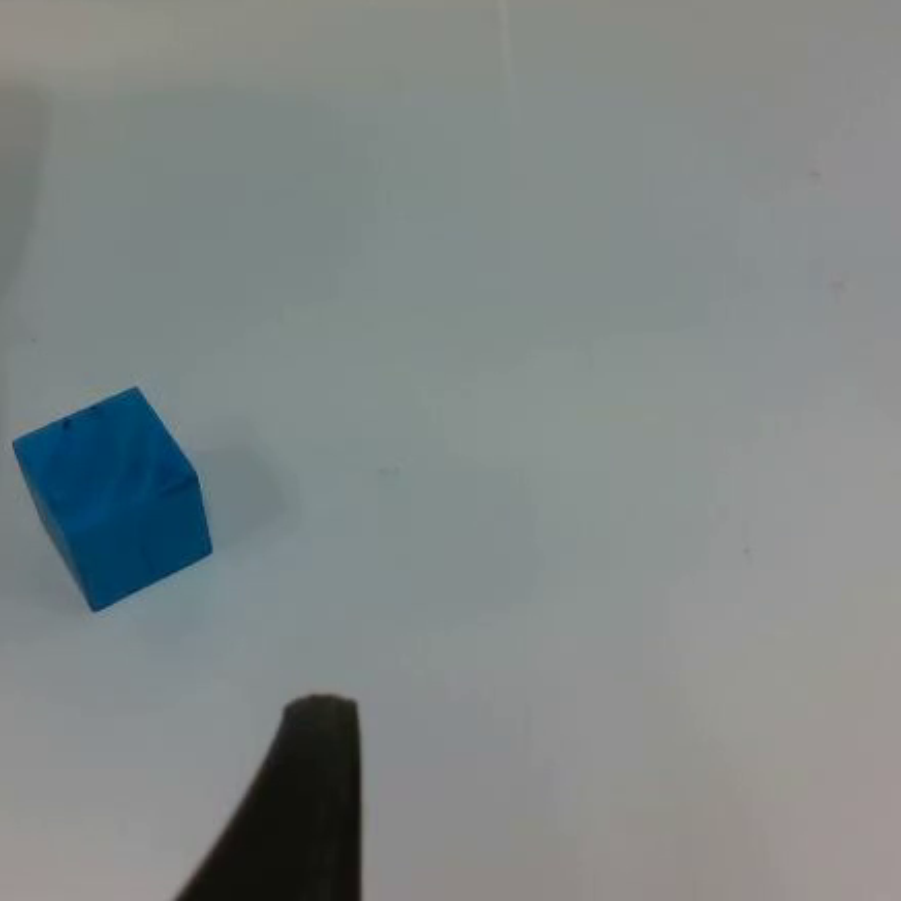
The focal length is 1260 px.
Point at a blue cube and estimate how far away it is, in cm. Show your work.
Pixel: (112, 486)
Endpoints: (76, 411), (159, 578)
Size in pixels = √((159 − 76)² + (578 − 411)²) = 186 px
Real size ≈ 6.7 cm
Depth = focal length × real size ÷ size in pixels = 1260 × 6.7 ÷ 186 = 45.4 cm
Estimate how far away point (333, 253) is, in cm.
56.9
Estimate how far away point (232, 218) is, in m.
0.586
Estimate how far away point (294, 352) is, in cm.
53.0
